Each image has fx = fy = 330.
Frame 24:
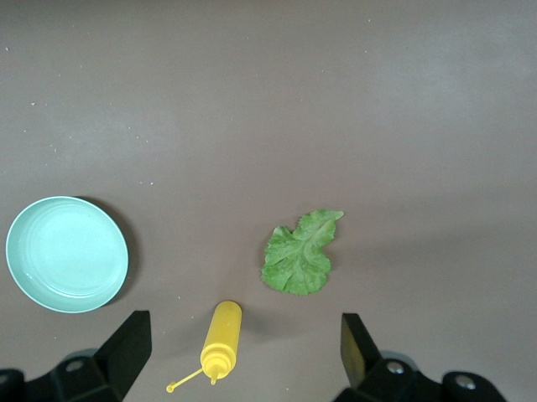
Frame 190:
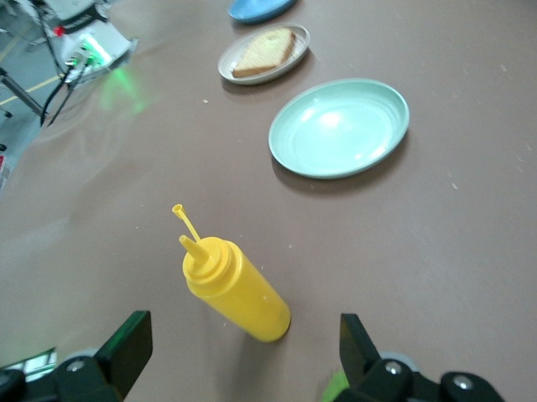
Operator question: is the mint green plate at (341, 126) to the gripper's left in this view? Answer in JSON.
{"result": false}
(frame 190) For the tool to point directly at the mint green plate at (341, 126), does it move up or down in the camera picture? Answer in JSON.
{"result": "up"}
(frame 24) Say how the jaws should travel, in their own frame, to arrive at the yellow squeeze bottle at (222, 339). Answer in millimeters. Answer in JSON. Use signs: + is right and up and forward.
{"right_mm": -52, "up_mm": -160, "forward_mm": 264}
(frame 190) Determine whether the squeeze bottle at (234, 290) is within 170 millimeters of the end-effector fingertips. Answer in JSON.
{"result": true}
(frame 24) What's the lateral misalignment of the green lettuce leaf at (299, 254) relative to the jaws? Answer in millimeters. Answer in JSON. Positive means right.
{"right_mm": 63}
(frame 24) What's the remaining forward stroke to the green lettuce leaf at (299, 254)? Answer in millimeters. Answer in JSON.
{"result_mm": 369}
